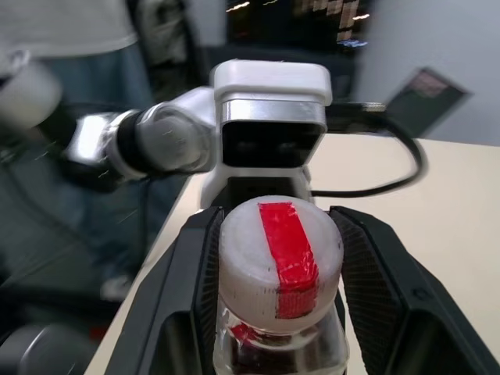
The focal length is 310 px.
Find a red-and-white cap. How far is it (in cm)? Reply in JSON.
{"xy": [279, 265], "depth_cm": 7.9}
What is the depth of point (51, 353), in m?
0.360
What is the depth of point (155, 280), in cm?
6.7
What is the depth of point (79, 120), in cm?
31.3
